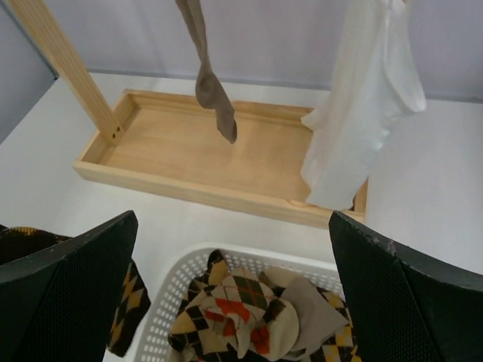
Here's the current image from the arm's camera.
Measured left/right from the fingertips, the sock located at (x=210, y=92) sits 3.4 centimeters to the left.
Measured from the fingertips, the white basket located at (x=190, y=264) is 34.7 centimeters away.
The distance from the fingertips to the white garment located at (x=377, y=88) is 19.6 centimeters.
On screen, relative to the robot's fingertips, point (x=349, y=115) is higher.
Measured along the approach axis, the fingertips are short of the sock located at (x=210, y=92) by 26.5 centimeters.
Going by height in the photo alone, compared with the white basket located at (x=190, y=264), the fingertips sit higher.
